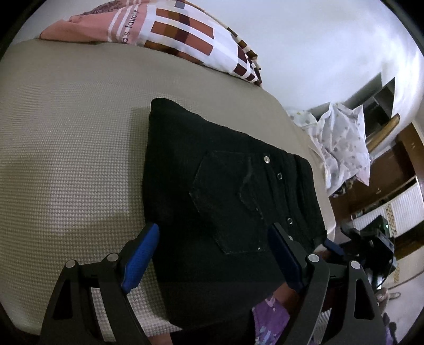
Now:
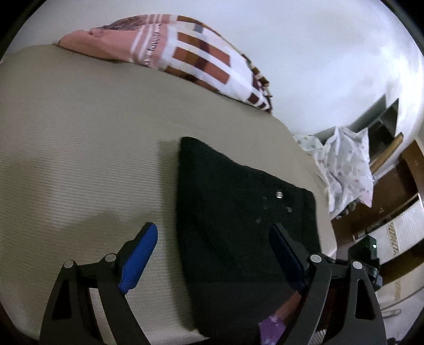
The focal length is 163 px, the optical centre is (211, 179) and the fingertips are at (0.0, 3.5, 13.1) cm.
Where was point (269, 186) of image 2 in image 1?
[256, 150]
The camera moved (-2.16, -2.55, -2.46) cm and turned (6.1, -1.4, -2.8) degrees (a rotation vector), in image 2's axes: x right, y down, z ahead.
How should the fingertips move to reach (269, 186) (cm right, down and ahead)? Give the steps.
Match in image 1: (256, 150)
Lens distortion: too large to triangulate
Estimated depth ~ 25.1 cm
Right of the camera ~ 9.4 cm
Down from the camera ~ 1.1 cm
From the fingertips = (right, down, depth) - fingertips = (9.4, 1.1, 25.1) - (0.0, 3.5, 13.1) = (9.4, -2.4, 12.0) cm
Would the fingertips close on that exact spot? no
